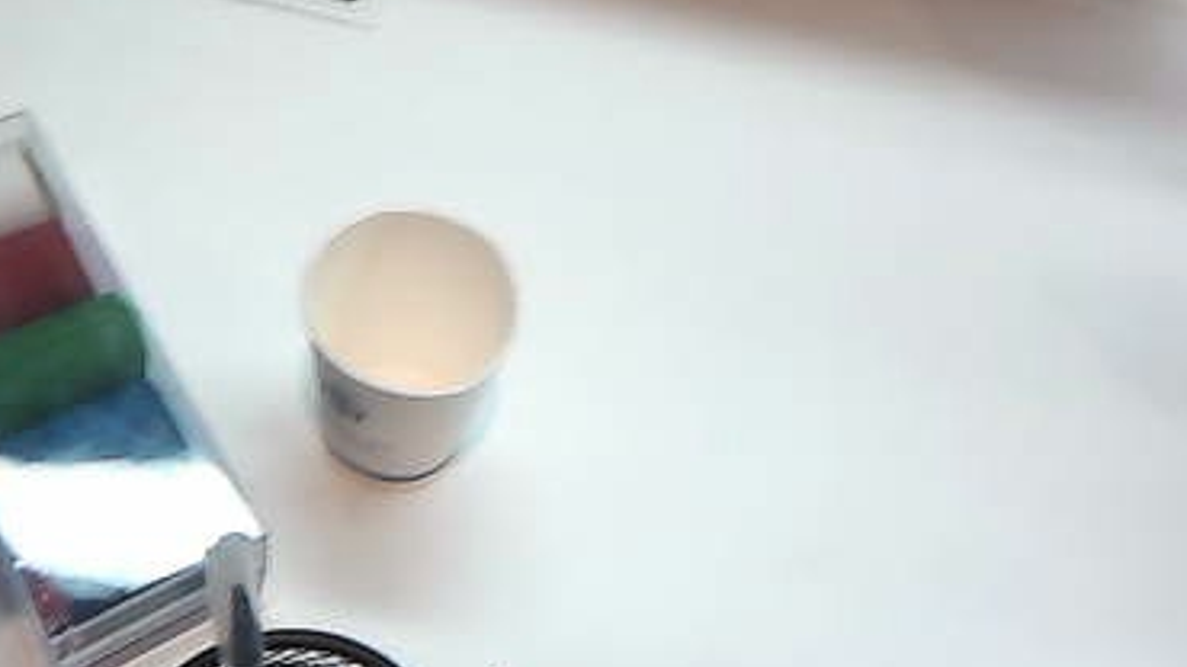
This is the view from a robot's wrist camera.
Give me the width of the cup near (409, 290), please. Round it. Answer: It's about 6cm across.
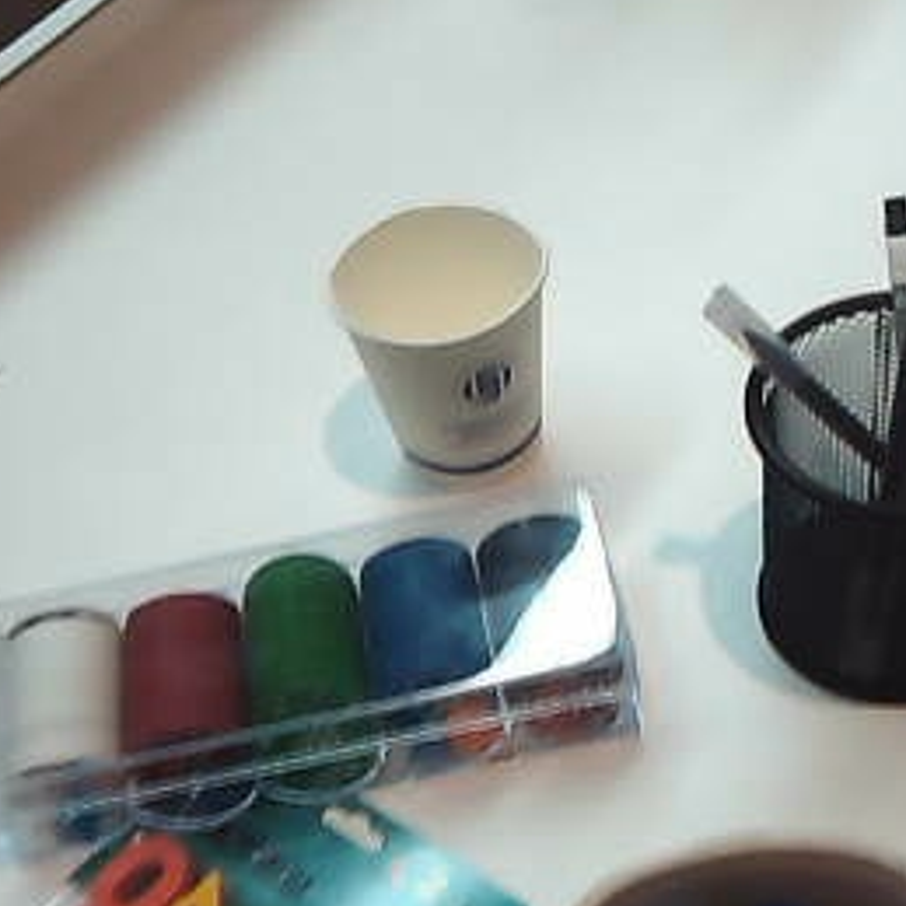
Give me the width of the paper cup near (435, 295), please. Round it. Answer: It's about 6cm across.
